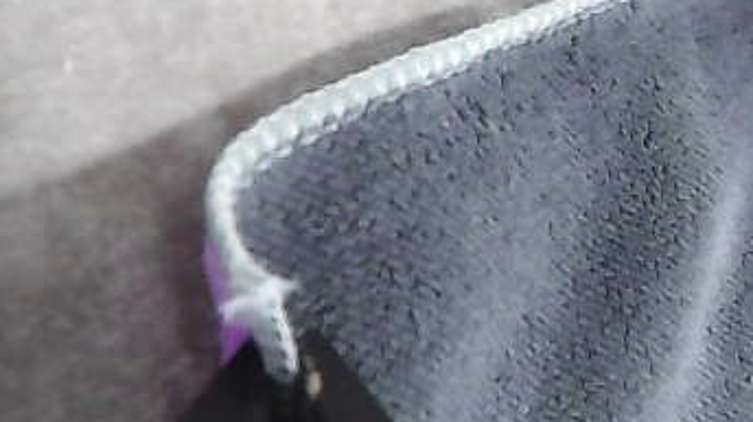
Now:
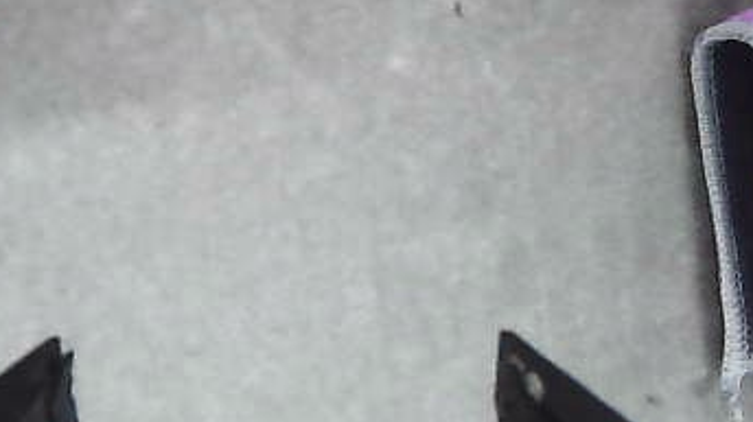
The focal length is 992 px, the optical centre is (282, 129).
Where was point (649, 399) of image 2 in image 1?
out of view
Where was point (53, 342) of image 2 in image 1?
on the gripper
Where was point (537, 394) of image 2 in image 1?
on the gripper
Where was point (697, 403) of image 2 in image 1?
out of view
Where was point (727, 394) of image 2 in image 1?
out of view
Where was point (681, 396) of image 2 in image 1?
out of view
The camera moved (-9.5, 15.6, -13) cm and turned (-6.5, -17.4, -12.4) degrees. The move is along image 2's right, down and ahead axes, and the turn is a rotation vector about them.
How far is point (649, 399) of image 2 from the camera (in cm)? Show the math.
In image 1: out of view, so can't triangulate
Depth by eye ≈ 27.7 cm
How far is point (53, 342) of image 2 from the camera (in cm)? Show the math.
In image 1: it moves with the camera, so can't triangulate
Depth by eye ≈ 12.5 cm
